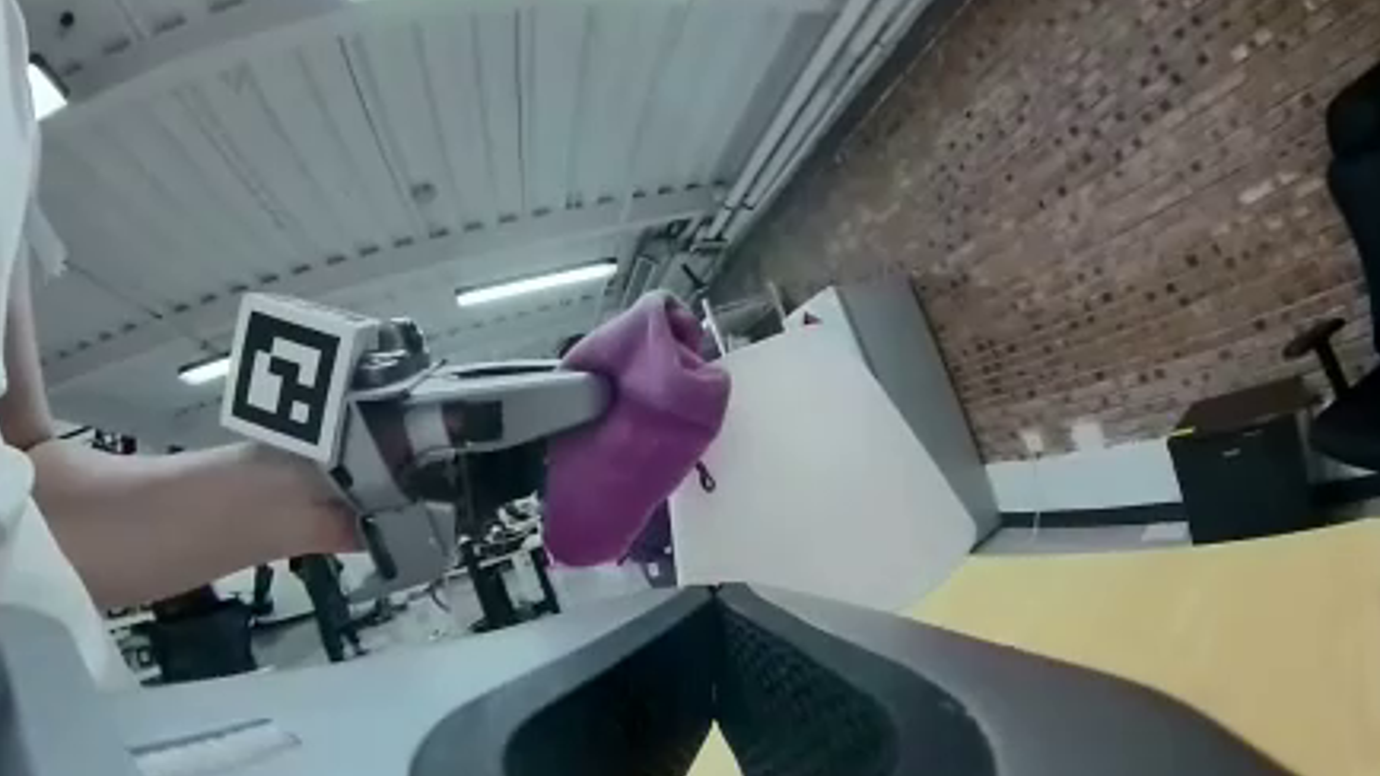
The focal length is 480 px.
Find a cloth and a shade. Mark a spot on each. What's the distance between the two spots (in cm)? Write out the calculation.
Cloth: at (637, 427), depth ≈ 23.7 cm
Shade: at (815, 453), depth ≈ 26.7 cm
Offset in the image plane ≈ 9.8 cm
Depth offset = 26.7 − 23.7 = 3.0 cm
Distance = √(offset in the image plane² + depth offset²) = √(9.8² + 3.0²) = 10.2 cm
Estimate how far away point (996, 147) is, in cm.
186.6
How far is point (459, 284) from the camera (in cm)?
361.7
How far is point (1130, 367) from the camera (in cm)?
157.0
